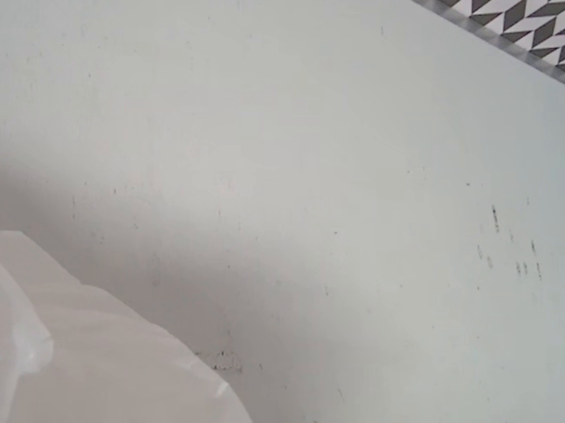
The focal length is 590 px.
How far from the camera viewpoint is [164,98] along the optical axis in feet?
1.103

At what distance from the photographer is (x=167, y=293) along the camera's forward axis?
0.973 ft

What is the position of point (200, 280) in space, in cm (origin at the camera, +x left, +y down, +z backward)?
(4.4, 3.5, -31.5)

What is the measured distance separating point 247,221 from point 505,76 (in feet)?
1.211

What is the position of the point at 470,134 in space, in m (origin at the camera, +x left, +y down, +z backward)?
(-0.141, -0.055, -0.568)

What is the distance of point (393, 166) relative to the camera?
1.570 ft

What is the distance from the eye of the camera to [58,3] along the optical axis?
0.988ft

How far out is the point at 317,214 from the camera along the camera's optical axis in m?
0.403

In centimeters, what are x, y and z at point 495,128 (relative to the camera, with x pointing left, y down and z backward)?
(-16.8, -6.1, -59.9)

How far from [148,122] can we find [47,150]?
68 mm

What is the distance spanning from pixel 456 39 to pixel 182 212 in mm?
355

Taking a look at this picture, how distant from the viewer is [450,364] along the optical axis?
0.460 metres

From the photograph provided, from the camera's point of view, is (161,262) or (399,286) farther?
(399,286)

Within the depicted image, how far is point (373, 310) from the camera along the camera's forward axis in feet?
1.362

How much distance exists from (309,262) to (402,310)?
88 mm

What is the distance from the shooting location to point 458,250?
0.510 m

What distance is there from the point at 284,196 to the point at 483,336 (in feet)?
0.680

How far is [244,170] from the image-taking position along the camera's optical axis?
0.366m

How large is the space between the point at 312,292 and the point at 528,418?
0.234 meters

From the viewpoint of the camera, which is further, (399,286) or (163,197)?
(399,286)
